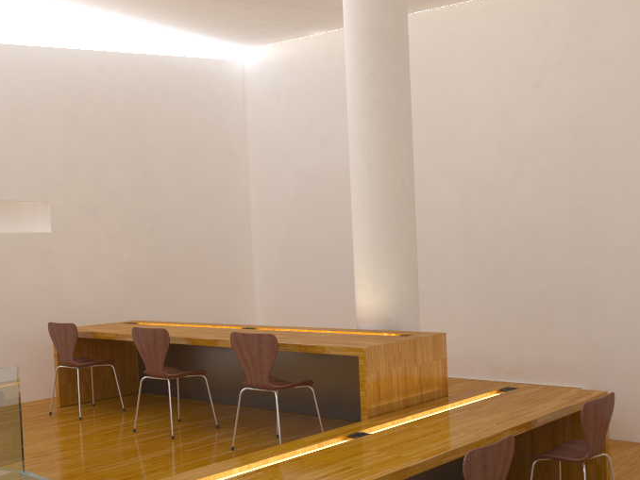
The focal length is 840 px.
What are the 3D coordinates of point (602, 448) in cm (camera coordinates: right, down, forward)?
(149, 110, 428)

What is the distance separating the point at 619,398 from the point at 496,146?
7.24 feet

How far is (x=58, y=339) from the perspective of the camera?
20.3ft

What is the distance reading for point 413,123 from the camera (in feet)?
24.0

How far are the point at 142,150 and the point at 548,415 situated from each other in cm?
487

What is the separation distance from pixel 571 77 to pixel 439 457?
12.3ft

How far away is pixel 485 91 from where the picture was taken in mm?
6816

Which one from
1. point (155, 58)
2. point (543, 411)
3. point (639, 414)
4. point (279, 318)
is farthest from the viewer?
point (279, 318)

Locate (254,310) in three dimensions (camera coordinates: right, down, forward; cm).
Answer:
(-68, 74, 878)

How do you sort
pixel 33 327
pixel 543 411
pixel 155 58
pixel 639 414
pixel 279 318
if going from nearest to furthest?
pixel 543 411 < pixel 639 414 < pixel 33 327 < pixel 155 58 < pixel 279 318

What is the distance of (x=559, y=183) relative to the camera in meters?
6.38

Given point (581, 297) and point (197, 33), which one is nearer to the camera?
point (581, 297)

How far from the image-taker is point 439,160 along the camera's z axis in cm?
714

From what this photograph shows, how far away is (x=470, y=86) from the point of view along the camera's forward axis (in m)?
6.92

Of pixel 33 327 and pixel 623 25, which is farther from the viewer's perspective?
pixel 33 327

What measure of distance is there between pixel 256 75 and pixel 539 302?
3.88m

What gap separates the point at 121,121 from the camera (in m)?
7.71

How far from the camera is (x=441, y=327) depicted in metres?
7.16

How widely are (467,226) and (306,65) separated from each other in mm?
2423

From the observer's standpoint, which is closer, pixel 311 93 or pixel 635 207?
pixel 635 207

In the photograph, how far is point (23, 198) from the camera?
23.0 ft

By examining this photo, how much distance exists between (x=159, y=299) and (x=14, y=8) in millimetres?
2768

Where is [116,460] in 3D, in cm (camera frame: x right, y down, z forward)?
(-115, 125, 475)
